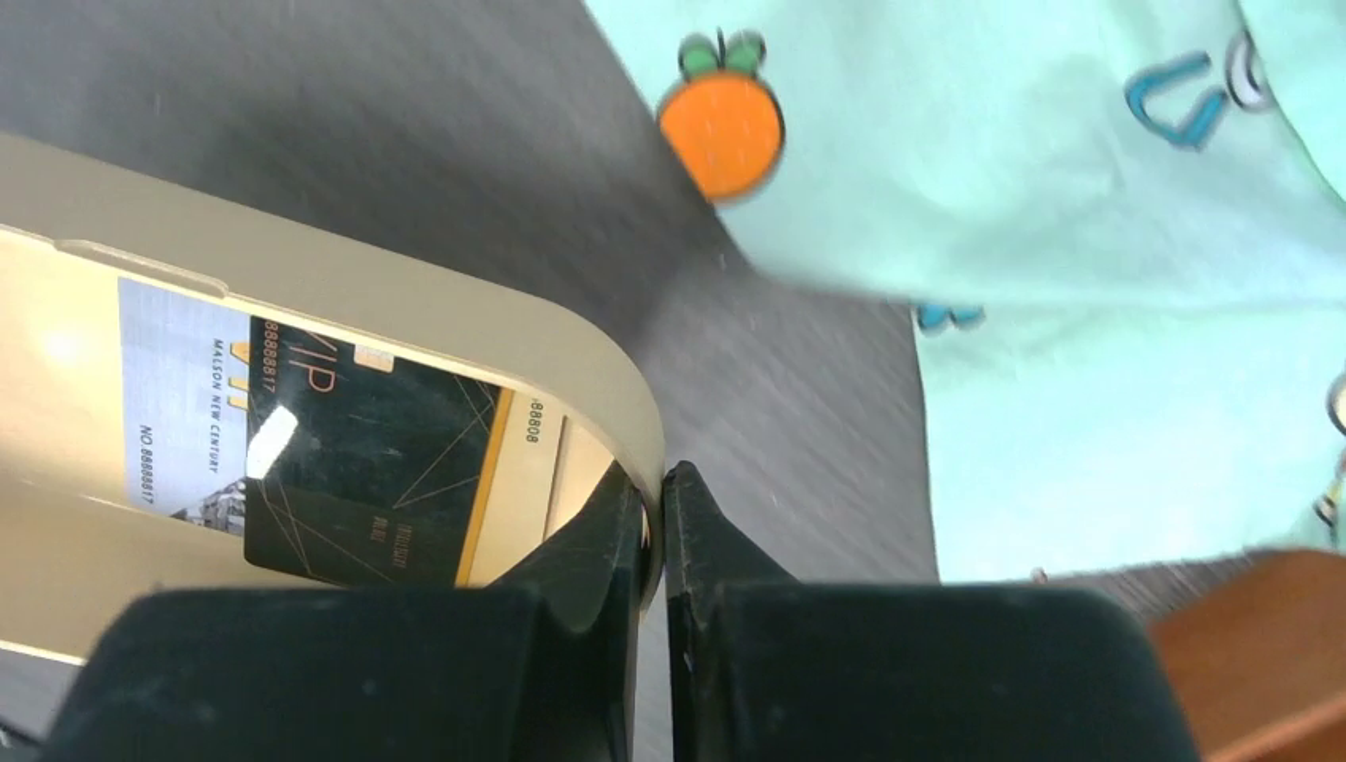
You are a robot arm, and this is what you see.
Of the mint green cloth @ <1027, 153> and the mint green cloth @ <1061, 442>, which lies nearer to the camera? The mint green cloth @ <1027, 153>.
